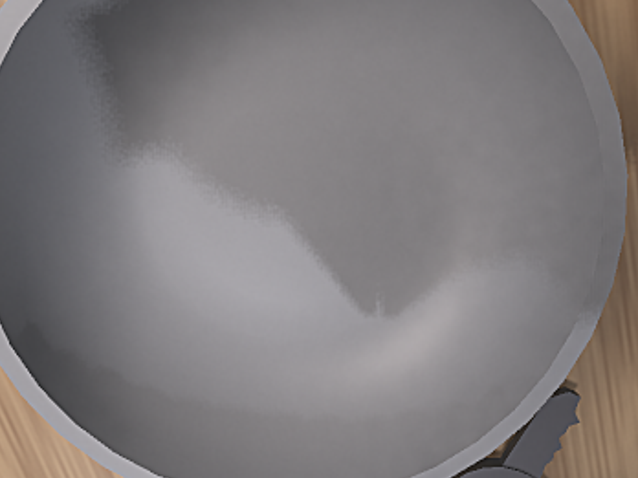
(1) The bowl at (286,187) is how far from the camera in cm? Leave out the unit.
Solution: 10.8
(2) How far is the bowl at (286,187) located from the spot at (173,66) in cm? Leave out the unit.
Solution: 2.5
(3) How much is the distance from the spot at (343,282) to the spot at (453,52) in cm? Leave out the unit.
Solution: 4.0
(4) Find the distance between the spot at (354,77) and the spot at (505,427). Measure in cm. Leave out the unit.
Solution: 5.7
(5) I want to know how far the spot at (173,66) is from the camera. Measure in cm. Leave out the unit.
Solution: 10.1
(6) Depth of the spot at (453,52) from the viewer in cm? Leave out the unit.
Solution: 9.9
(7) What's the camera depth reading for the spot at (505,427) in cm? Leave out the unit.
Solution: 10.0
